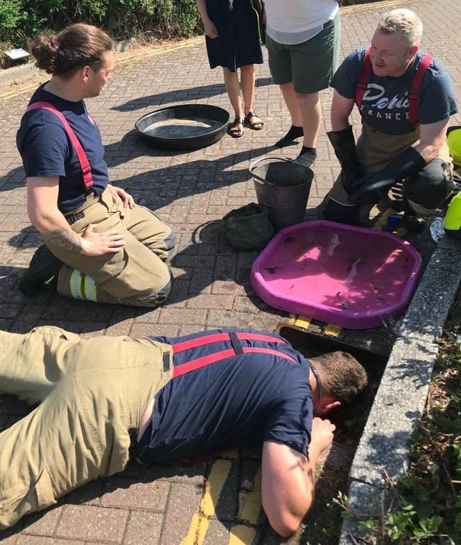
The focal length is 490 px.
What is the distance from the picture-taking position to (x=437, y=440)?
89.0 inches

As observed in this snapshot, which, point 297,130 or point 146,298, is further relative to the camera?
point 297,130

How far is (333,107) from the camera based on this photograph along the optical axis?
3768 millimetres

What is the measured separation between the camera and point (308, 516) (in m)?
2.29

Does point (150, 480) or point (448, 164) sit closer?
point (150, 480)

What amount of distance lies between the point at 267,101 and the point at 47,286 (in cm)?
429

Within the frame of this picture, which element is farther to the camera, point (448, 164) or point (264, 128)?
point (264, 128)

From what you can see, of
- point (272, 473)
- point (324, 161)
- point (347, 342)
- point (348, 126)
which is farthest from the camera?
point (324, 161)

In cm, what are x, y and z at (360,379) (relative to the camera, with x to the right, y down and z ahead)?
(70, 57, 265)

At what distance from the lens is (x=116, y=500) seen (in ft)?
7.79

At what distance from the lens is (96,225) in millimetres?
3271

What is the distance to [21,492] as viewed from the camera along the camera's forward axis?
2.17 meters

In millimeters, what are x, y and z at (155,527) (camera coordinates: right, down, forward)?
(-345, 1171, 2270)

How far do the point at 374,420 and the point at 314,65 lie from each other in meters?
3.17

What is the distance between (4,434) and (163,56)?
815 centimetres

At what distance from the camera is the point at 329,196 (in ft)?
13.3

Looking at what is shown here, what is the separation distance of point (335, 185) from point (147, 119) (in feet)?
9.83

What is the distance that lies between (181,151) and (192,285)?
7.92 feet

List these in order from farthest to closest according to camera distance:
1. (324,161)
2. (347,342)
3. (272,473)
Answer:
1. (324,161)
2. (347,342)
3. (272,473)

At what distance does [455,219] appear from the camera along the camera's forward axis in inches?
133

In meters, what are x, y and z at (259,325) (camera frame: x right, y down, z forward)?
(0.19, 0.36, 3.29)

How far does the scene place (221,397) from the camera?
2336 mm

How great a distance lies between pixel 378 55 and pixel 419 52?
34 centimetres
